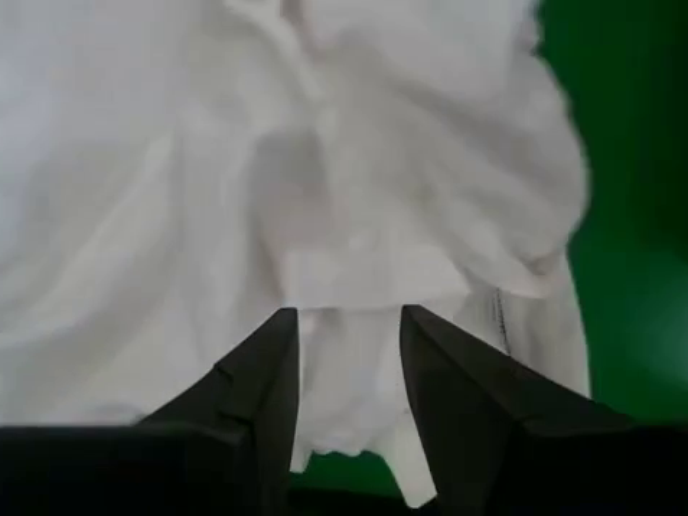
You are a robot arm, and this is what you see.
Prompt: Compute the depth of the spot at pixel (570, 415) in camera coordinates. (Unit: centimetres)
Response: About 6 centimetres.

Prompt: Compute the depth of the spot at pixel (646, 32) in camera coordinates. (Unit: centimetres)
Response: About 28 centimetres.

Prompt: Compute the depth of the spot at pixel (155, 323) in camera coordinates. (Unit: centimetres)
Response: About 20 centimetres.

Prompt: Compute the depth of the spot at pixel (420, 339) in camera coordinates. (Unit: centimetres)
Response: About 9 centimetres.

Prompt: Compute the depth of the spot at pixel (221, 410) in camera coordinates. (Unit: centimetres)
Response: About 6 centimetres.

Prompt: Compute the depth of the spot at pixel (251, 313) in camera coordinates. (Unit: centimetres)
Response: About 20 centimetres.

